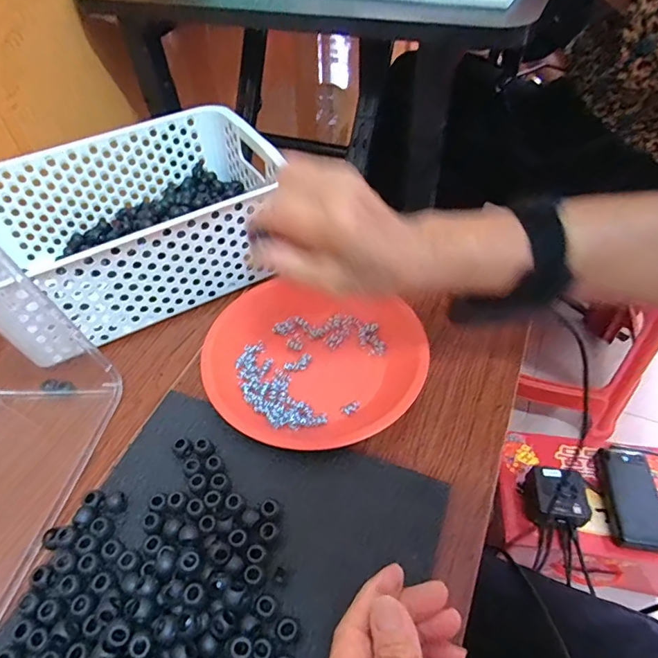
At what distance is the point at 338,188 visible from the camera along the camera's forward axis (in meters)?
0.274

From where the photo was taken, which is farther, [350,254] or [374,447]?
[374,447]

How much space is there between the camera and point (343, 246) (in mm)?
272

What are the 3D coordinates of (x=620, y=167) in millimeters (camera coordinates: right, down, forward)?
(342, -188, 569)

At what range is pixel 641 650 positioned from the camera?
357 millimetres

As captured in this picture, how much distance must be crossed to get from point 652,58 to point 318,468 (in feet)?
1.587

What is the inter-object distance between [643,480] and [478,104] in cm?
60.4

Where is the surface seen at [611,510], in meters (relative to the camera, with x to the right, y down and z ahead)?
(0.430, 0.280, 0.697)

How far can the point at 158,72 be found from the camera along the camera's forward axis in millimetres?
573

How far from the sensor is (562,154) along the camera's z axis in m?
0.602

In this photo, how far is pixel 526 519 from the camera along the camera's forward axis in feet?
2.286

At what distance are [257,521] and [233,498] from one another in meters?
0.026

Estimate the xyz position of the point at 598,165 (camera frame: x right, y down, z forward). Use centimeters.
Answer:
(32.3, -19.4, 58.2)

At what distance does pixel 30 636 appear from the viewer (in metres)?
0.266

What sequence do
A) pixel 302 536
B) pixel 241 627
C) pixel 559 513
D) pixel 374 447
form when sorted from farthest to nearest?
pixel 559 513
pixel 374 447
pixel 302 536
pixel 241 627

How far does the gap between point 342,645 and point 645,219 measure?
0.288 meters

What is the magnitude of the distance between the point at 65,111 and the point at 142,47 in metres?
0.119

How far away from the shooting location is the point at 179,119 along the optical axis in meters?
0.545

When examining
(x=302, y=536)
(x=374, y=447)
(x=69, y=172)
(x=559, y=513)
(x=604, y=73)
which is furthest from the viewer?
(x=559, y=513)

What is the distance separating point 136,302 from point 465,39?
371 mm

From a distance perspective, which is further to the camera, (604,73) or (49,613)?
(604,73)

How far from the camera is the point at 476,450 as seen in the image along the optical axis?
0.366 m

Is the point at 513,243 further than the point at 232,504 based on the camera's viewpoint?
No
